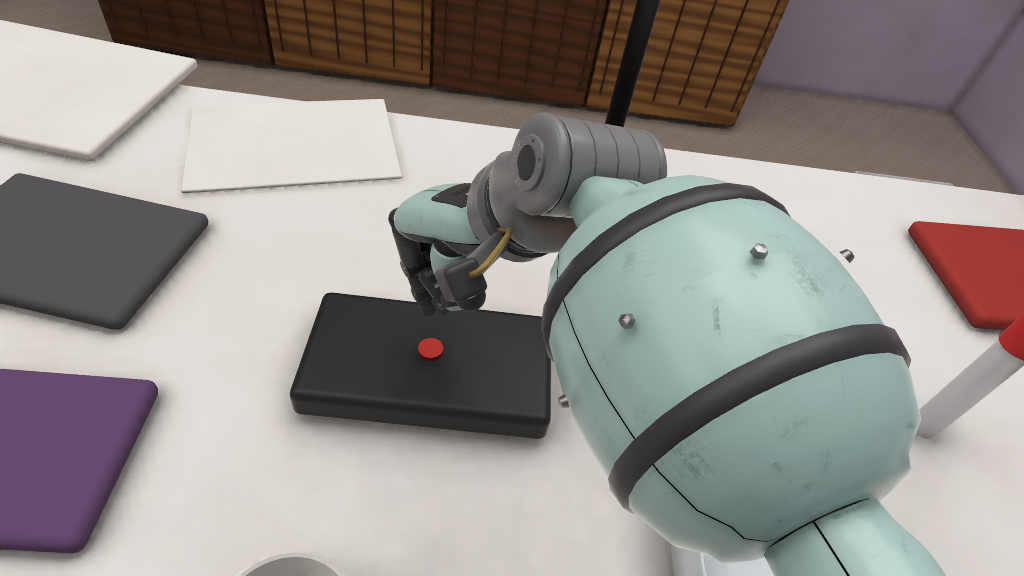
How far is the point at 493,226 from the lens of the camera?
35.8 centimetres

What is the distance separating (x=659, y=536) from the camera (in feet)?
1.618

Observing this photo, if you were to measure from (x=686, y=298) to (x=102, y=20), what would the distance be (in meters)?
2.917

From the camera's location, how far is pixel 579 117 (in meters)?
2.309

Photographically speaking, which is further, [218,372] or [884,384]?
[218,372]

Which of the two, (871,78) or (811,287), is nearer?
(811,287)

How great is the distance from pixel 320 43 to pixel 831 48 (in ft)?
6.661

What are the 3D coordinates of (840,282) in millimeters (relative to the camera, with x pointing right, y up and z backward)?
(111, 2, -207)

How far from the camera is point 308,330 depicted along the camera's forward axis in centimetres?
59.0

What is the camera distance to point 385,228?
2.291 ft

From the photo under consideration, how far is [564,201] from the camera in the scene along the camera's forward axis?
296mm

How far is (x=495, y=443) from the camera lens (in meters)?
0.532

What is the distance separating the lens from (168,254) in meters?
0.611

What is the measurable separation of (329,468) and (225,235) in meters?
0.305

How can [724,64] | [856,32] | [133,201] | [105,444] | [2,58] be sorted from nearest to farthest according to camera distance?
[105,444]
[133,201]
[2,58]
[724,64]
[856,32]

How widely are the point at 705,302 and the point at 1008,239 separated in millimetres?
828

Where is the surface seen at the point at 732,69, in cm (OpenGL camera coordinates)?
(78.6, 77.9, -219.0)

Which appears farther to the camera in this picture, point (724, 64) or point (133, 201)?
point (724, 64)

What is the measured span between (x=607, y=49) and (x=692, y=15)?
29.7cm

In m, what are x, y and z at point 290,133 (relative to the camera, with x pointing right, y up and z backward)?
(-0.285, 0.199, -0.790)

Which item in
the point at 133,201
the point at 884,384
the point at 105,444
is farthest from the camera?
the point at 133,201

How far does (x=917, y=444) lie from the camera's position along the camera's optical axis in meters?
0.584

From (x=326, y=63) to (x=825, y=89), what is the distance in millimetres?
2078
